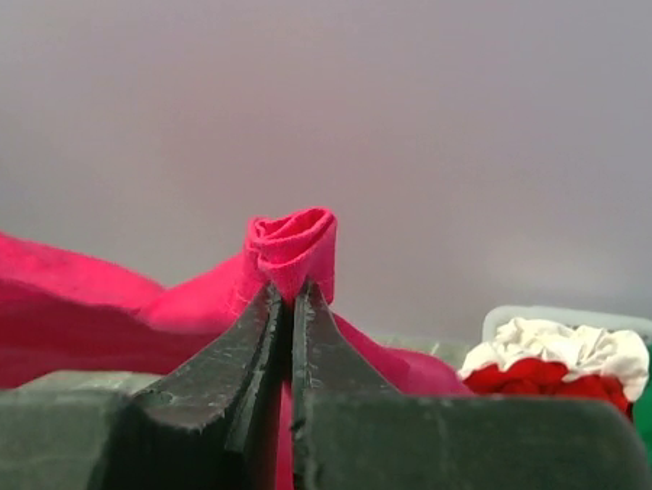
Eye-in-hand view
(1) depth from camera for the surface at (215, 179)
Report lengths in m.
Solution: around 0.747 meters
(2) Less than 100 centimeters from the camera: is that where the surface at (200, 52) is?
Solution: yes
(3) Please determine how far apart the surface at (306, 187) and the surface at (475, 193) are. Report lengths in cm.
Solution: around 20.8 centimeters
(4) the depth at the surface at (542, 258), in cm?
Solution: around 71.9 centimeters
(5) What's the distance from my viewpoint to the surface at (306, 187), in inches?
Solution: around 28.5 inches
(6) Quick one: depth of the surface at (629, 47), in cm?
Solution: around 53.2 centimeters
